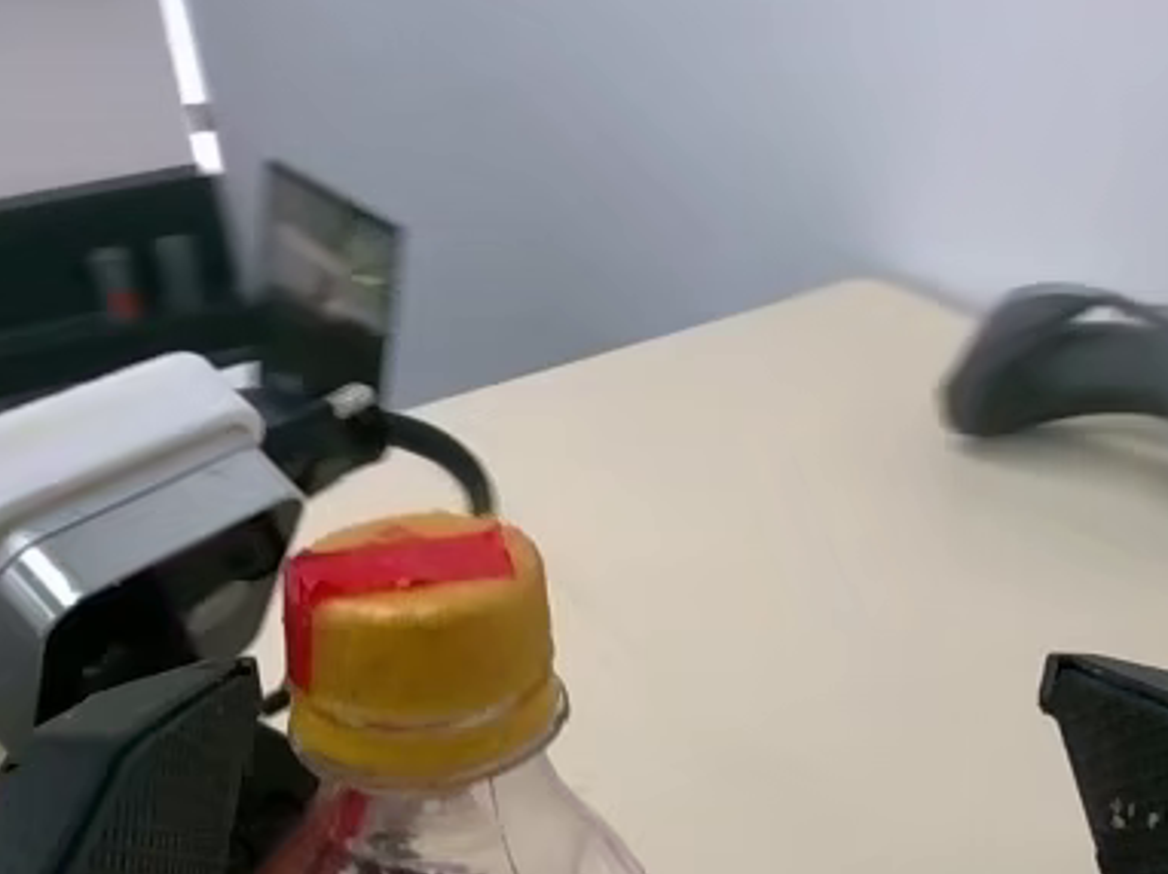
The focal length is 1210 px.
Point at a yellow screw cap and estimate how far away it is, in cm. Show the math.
Location: (417, 643)
Opposite edges: (414, 514), (434, 785)
Apparent size = √((434 - 414)² + (785 - 514)²) = 272 px
Real size ≈ 2.8 cm
Distance from the camera = focal length · real size / apparent size = 1210 · 2.8 / 272 = 12.5 cm
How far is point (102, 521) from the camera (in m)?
0.150
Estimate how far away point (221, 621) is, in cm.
16.7
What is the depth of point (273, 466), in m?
0.179
